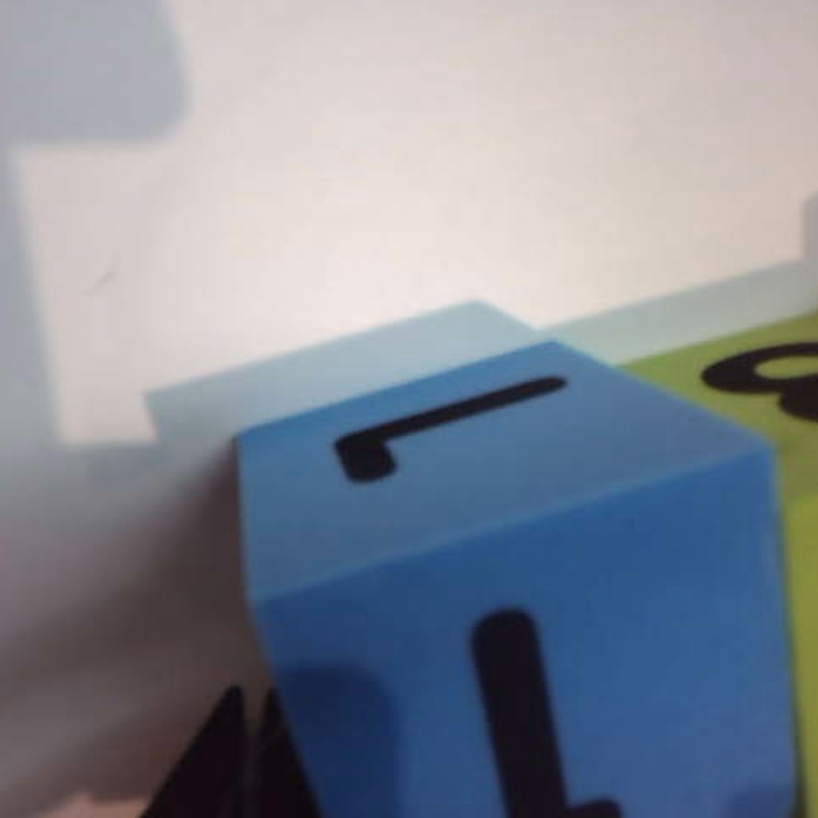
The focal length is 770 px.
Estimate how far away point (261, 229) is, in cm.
10.9
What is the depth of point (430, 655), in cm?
7.3
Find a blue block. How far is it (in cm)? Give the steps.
Pixel: (513, 554)
Opposite edges: (251, 605), (781, 573)
Apparent span = sqrt((781 - 251)**2 + (605 - 573)**2) = 531 px
Real span ~ 5.1 cm
Distance = focal length * real span / apparent span = 770 * 5.1 / 531 = 7.4 cm
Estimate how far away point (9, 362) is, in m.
0.110
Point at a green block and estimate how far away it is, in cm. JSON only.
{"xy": [810, 426], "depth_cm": 8.9}
